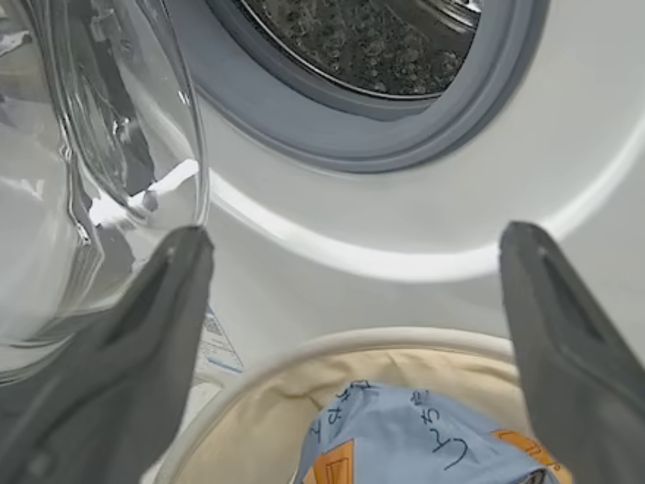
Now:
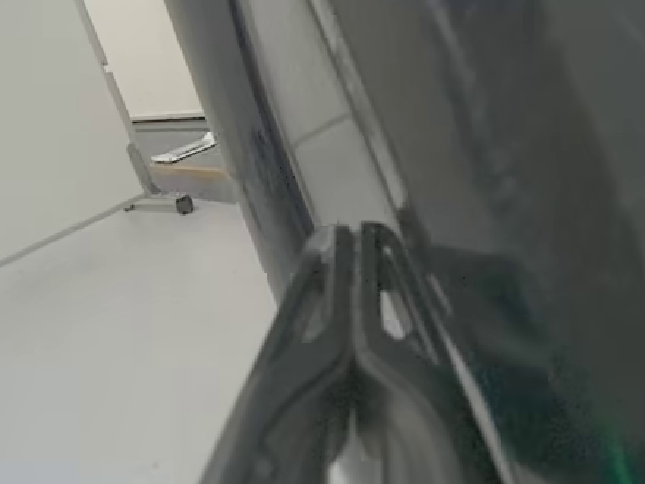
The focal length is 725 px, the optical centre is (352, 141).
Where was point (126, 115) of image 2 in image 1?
out of view
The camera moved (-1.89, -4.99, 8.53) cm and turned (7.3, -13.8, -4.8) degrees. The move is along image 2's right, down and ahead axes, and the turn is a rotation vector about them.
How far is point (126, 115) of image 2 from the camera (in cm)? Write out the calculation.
In image 1: out of view, so can't triangulate
Depth ≈ 218.1 cm
